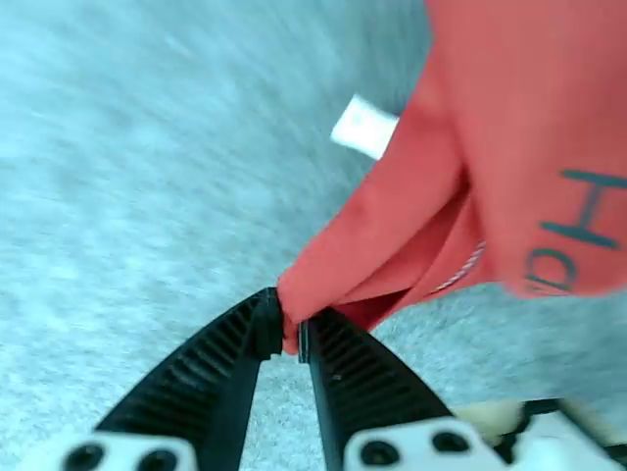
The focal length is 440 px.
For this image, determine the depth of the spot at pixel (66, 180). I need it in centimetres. The image puts the spot at pixel (66, 180) at a depth of 17.9 cm.
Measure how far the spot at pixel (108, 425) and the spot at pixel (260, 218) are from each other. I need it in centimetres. As the crow flies, the spot at pixel (108, 425) to the spot at pixel (260, 218) is 11.9 cm.
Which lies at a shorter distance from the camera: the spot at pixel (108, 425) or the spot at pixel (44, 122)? In the depth comparison of the spot at pixel (108, 425) and the spot at pixel (44, 122), the closer one is the spot at pixel (108, 425).
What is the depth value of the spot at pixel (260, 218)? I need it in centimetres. Relative to the camera, the spot at pixel (260, 218) sits at a depth of 19.1 cm.
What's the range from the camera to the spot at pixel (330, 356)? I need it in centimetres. The distance between the lens and the spot at pixel (330, 356) is 10.3 cm.
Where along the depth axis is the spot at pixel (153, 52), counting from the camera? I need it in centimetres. Measured from the camera, the spot at pixel (153, 52) is 15.3 cm away.
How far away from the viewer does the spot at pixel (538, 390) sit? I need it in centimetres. In this image, the depth of the spot at pixel (538, 390) is roughly 21.8 cm.
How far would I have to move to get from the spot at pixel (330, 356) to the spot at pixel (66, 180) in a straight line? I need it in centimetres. In the real scene, the spot at pixel (330, 356) and the spot at pixel (66, 180) are separated by 13.5 cm, point to point.
